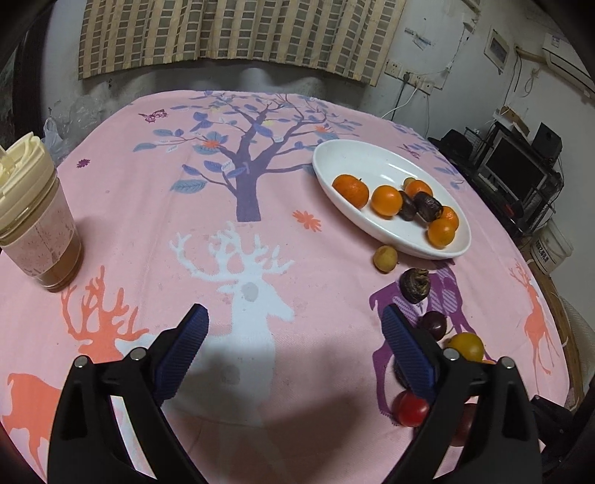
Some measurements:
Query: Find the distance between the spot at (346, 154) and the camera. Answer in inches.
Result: Somewhere near 13.6 inches.
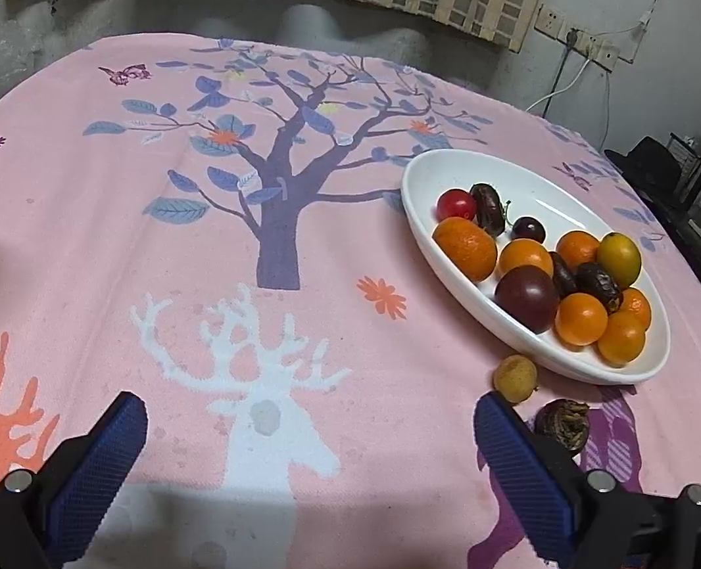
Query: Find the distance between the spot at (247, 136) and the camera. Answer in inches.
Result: Somewhere near 12.9 inches.
